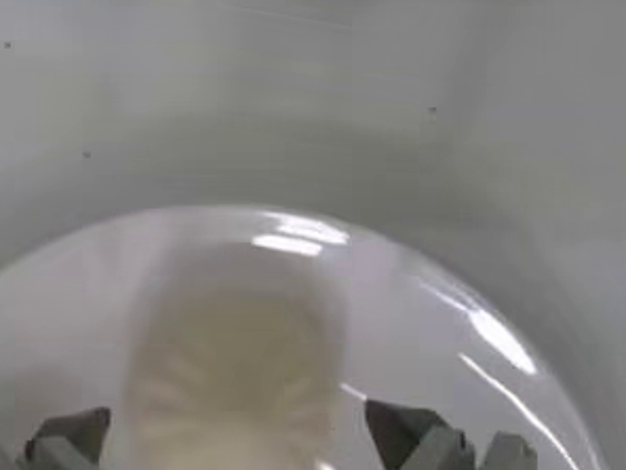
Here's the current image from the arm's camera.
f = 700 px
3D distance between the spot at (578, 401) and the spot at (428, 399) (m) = 0.069
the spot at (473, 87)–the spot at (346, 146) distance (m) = 0.065
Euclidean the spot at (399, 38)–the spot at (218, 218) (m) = 0.123
